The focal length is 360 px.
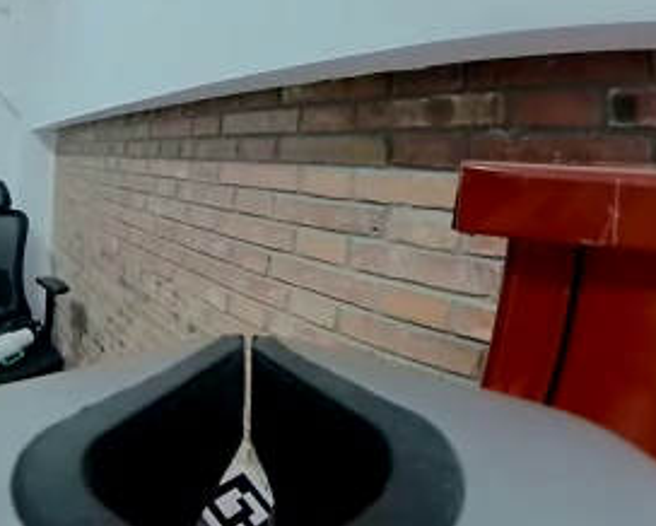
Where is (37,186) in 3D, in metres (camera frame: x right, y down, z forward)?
(-1.616, -0.336, 1.633)

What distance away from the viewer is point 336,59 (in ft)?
1.407

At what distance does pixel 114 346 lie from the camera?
1245mm

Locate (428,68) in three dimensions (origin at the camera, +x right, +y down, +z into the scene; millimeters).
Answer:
(161, -279, 497)

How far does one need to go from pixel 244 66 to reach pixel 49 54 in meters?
1.539

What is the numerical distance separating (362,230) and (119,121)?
1041mm

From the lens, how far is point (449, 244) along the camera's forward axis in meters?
0.533

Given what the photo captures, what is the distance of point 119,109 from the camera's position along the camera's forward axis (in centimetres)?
87.0

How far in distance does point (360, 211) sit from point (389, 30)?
29.5 cm

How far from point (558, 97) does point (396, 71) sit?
0.786ft

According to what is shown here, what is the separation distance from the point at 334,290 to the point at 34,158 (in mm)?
1960

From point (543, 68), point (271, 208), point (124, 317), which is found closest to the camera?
point (543, 68)

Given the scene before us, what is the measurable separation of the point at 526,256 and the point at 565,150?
406mm

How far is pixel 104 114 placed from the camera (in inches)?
37.82

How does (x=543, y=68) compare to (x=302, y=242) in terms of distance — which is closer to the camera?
(x=543, y=68)

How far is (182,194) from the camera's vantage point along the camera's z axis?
90.9 cm

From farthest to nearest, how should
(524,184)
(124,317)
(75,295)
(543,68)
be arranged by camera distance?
(75,295), (124,317), (543,68), (524,184)

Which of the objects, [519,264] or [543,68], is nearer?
[519,264]

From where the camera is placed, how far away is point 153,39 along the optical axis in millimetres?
672

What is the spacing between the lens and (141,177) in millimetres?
1035

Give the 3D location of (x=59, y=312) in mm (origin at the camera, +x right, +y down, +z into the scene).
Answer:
(-1399, 347, 1692)

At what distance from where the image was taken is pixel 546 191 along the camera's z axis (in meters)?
0.105

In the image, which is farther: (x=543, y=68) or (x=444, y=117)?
(x=444, y=117)
